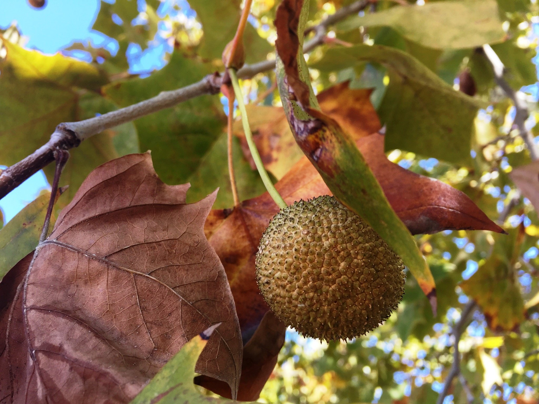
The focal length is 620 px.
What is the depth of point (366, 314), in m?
0.127
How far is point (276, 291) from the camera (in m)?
0.128
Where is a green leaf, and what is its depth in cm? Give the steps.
Pixel: (415, 104)
Opposite edges: (333, 48), (470, 148)
Apparent span = √((470 − 333)² + (148 − 48)²) = 170 px
Actual span ≈ 5.6 cm
Depth = focal length × actual span ÷ apparent span = 620 × 5.6 ÷ 170 = 20.4 cm
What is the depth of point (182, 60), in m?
0.205
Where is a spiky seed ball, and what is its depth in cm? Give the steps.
Pixel: (327, 271)
Opposite edges: (268, 226), (388, 316)
Apparent span = √((388 − 268)² + (316 − 226)²) = 150 px
Actual span ≈ 3.1 cm
Depth = focal length × actual span ÷ apparent span = 620 × 3.1 ÷ 150 = 12.8 cm
